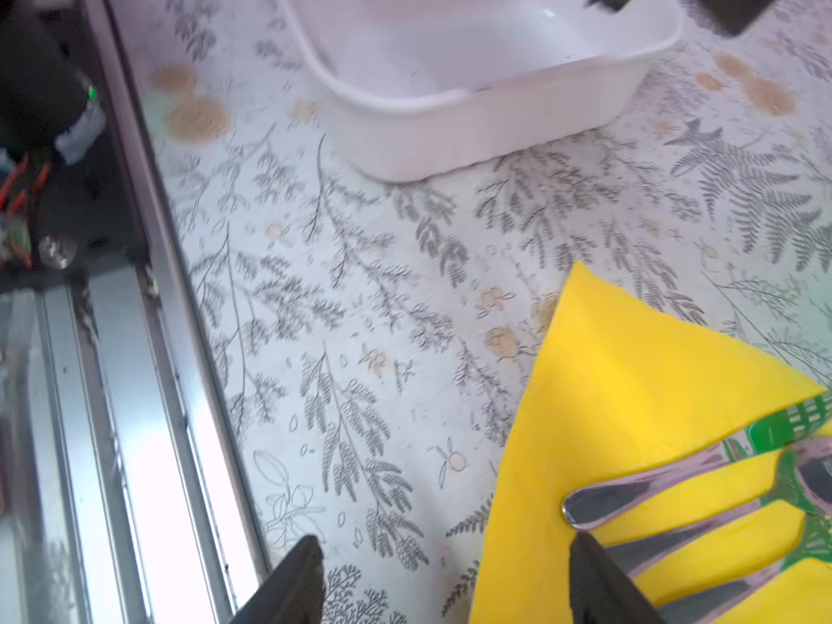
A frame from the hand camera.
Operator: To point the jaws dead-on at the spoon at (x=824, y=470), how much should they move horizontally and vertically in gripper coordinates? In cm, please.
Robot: Right by 18.9 centimetres; down by 6.0 centimetres.
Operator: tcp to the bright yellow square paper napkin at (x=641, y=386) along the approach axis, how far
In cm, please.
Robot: Approx. 12.1 centimetres.
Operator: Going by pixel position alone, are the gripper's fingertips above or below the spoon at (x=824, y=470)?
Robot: Below.
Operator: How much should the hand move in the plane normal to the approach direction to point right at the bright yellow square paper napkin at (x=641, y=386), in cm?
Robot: Right by 10.9 centimetres; down by 3.7 centimetres.
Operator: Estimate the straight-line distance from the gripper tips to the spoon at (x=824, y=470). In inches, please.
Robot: Approx. 8.5 inches.
